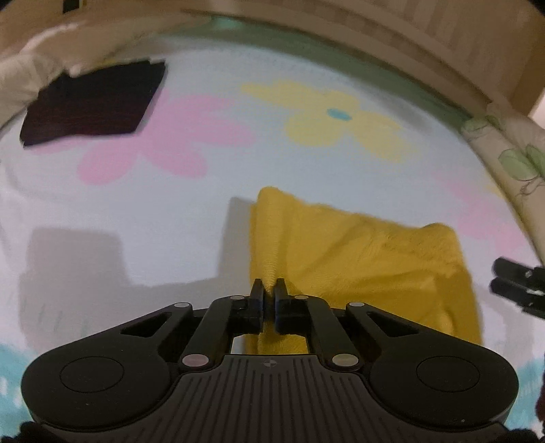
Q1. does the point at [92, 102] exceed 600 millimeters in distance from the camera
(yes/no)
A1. no

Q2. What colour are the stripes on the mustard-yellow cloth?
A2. It has no stripes; it's plain.

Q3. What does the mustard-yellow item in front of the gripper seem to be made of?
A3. Soft fabric

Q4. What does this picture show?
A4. A black gripper is at a piece of mustard-yellow cloth lying on a pale surface with large pink and yellow flower shapes, with a dark flat item at the upper left.

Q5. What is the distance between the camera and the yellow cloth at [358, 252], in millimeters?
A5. 189

